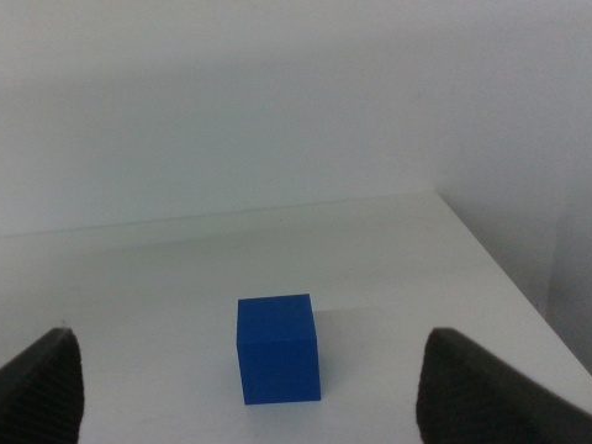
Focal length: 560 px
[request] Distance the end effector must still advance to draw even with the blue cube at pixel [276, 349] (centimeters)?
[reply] 19.3
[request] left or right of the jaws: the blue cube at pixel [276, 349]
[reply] right
